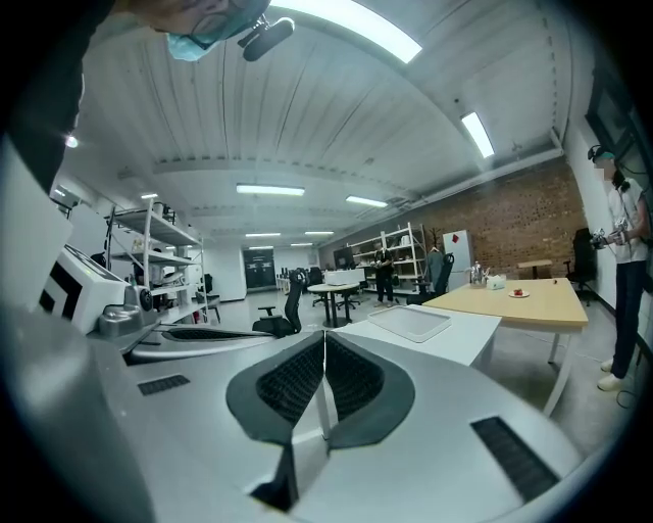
- Give me the range from the camera to the surface at [399, 193]. A rough figure will do.
- about 11 feet
- Tell me if the surface at [277, 152] is farther away than the surface at [346, 202]. Reply YES or NO.
- NO
- Of the surface at [344, 281] and the surface at [277, 199], is the latter farther from the camera? Reply YES or NO.
- YES
- Range to the surface at [273, 250]? A rough figure will do.
- about 21 feet
- How far from the surface at [344, 281] is the surface at [273, 250]? A rough figure will do.
- about 15 feet
- Find the distance between the surface at [450, 180] and the camera. A rough figure will do.
- about 10 feet
- How far apart, point to point, are the surface at [346, 202] and the surface at [450, 180]? A rough figure will do.
- about 9 feet
